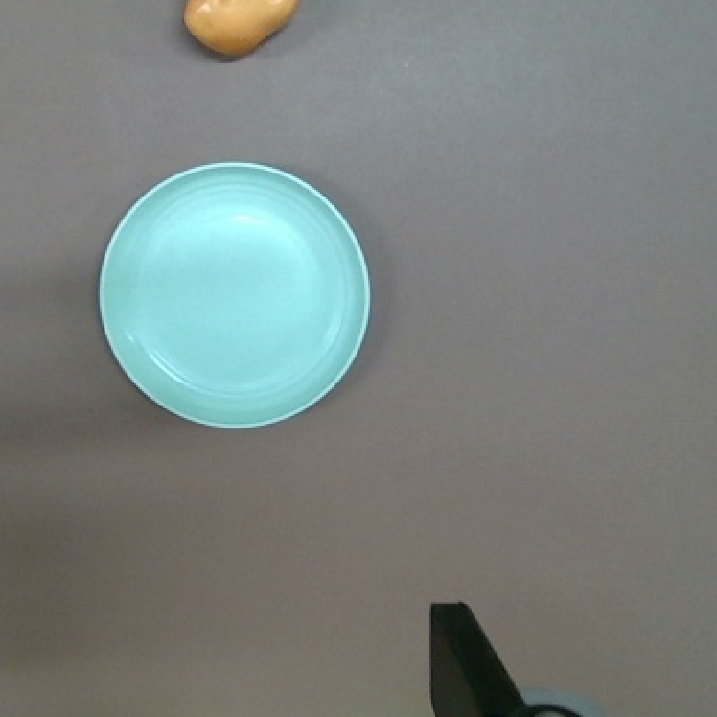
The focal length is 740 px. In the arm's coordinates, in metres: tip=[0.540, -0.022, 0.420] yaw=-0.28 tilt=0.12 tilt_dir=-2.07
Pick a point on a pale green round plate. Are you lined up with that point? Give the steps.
Pale green round plate: at (232, 280)
Spot straight below the gripper: (268, 283)
Offset right in the picture ≈ -0.027 m
Offset up in the picture ≈ 0.002 m
Picture right, in the arm's axes = (cos(yaw), sin(yaw)) = (cos(-0.28), sin(-0.28)) = (0.961, -0.276)
Picture up, in the arm's axes = (-sin(yaw), cos(yaw)) = (0.276, 0.961)
Move = offset right × picture right + offset up × picture up = -0.027 × (0.961, -0.276) + 0.002 × (0.276, 0.961) = (-0.025, 0.009) m
New position = tip + move = (0.540, -0.022) + (-0.025, 0.009) = (0.515, -0.013) m
Length of the move = √((-0.025)² + 0.009²) = 0.027 m
Lined up (within 0.02 m)? 0.027 ≥ 0.02, so no
